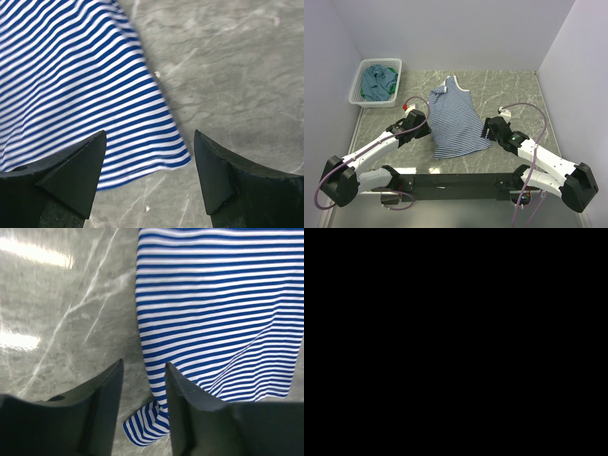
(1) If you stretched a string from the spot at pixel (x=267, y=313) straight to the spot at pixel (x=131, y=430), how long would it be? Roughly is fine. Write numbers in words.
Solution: Two hundred fifty-eight millimetres
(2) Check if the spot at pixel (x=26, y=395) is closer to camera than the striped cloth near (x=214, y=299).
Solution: Yes
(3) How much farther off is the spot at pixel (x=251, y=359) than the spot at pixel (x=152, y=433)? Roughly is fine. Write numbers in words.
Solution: Forty-four millimetres
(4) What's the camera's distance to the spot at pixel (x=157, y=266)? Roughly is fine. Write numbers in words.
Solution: Two hundred seven millimetres
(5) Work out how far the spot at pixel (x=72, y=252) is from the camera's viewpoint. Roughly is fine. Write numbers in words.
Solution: One hundred seventy-six millimetres
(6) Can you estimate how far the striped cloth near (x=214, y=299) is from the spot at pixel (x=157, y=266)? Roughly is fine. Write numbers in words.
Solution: Eighty-eight millimetres
